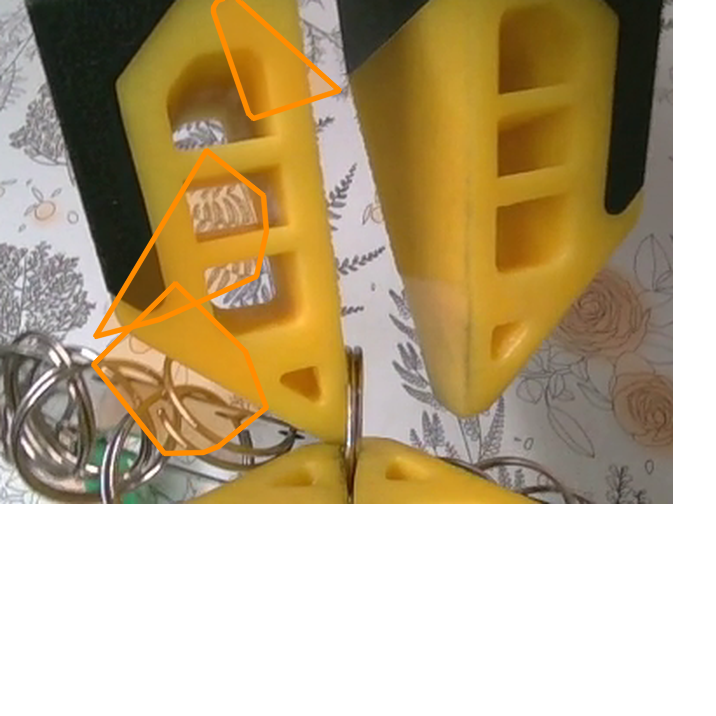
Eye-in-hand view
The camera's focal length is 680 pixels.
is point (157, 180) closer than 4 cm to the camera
no
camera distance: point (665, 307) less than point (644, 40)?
no
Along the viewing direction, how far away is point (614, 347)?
Somewhere near 25.4 cm.
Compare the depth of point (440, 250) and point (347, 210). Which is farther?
Probably point (347, 210).
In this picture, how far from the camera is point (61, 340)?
26.3 cm from the camera.
